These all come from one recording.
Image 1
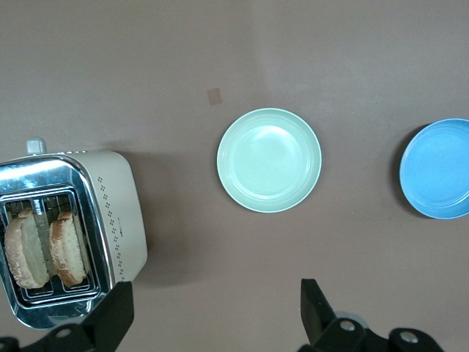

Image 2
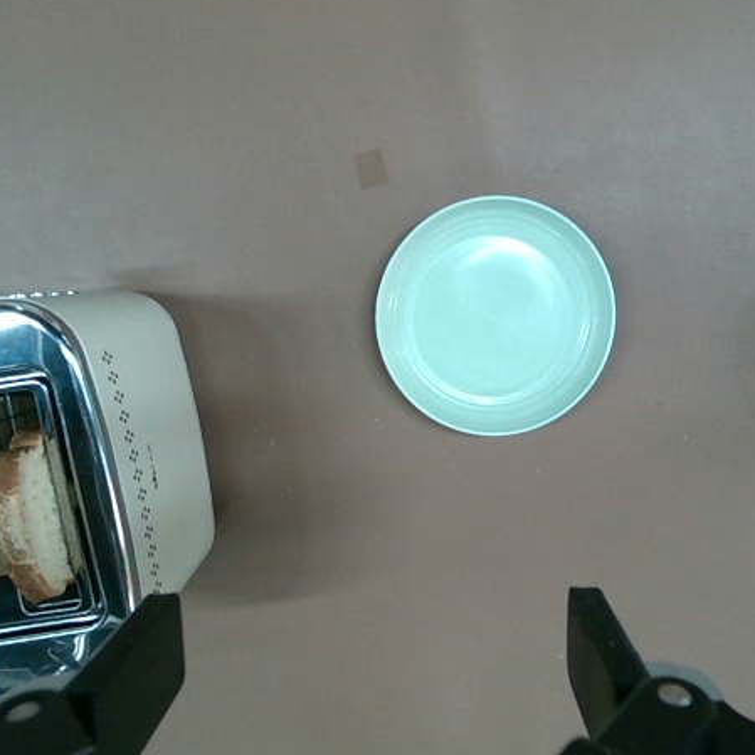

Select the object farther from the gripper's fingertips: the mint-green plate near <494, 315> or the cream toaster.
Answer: The mint-green plate.
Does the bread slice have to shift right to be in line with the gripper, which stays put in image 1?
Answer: Yep.
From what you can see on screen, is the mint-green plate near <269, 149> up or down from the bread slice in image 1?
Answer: Up.
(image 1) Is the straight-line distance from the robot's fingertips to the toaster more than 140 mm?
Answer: Yep.
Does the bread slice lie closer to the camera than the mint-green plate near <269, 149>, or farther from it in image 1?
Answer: Closer.
